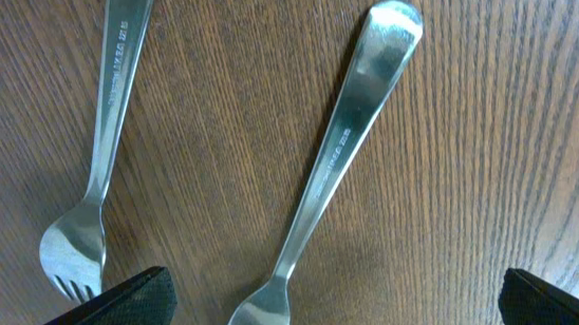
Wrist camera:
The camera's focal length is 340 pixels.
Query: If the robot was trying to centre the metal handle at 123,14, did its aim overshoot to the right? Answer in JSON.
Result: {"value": "yes"}
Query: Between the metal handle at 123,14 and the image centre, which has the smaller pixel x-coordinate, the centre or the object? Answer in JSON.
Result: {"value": "the object"}
